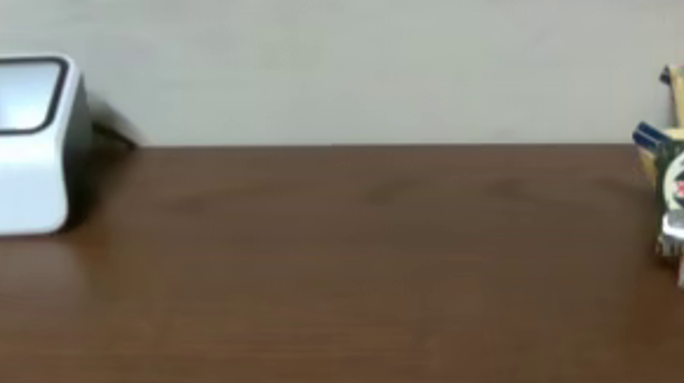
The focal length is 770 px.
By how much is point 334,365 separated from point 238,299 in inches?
3.20

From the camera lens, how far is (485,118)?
0.612 metres

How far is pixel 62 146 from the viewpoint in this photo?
18.88 inches

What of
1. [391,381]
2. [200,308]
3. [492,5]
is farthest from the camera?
[492,5]

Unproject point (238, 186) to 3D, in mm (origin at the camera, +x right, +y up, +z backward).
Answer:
(-76, 3, -563)

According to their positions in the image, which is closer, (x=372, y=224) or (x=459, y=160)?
(x=372, y=224)

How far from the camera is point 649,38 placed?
58.2 centimetres

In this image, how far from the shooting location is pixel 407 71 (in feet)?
1.952

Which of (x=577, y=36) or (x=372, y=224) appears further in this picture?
(x=577, y=36)

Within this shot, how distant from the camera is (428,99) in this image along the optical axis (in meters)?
0.605

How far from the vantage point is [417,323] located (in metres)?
0.409

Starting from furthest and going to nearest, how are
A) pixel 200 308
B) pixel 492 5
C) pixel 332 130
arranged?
pixel 332 130 > pixel 492 5 > pixel 200 308

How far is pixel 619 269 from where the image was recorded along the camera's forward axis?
1.493ft

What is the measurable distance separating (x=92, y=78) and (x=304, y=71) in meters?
0.166

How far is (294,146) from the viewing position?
0.626 metres

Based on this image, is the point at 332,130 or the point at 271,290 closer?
the point at 271,290

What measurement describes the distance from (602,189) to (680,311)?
150 mm

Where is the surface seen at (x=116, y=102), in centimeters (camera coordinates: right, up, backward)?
(-18.0, 7.0, -61.1)

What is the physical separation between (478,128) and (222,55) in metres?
0.208

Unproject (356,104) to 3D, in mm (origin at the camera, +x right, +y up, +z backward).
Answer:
(11, 67, -608)

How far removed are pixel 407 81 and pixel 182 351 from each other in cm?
29.8

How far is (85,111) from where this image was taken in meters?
0.553

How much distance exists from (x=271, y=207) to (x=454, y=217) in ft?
0.412
